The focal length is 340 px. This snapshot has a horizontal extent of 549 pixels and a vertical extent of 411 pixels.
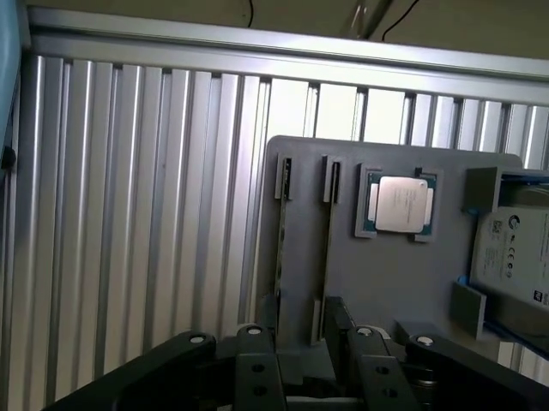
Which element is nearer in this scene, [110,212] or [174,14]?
[110,212]

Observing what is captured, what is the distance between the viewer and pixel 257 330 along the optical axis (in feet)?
0.362

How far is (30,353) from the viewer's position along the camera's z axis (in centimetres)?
28.5

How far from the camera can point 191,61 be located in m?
0.273

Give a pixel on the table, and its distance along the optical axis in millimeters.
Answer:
(129, 222), 281 millimeters

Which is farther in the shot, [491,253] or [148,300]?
[148,300]

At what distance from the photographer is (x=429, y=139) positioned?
27.9 centimetres

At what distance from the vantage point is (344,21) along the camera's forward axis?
1113 millimetres

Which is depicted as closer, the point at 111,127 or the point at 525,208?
the point at 525,208

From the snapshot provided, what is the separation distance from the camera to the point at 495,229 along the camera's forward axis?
24.5 centimetres

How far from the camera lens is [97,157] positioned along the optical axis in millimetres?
278

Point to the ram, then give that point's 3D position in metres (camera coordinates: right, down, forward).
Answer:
(280, 235), at (0.005, 0.019, 0.248)

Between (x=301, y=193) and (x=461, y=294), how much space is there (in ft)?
0.487

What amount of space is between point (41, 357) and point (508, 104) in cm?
44.9

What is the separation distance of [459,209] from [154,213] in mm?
250

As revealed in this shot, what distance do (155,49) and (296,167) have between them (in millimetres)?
150

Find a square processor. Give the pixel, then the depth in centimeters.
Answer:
[399,204], 25.8 centimeters

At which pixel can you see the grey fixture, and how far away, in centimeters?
(391, 290), 27.6 centimeters

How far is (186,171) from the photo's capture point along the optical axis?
0.918 ft

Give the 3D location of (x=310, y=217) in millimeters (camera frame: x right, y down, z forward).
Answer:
(30, 7, 271)

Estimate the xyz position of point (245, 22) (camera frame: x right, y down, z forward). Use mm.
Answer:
(-93, -622, 1114)
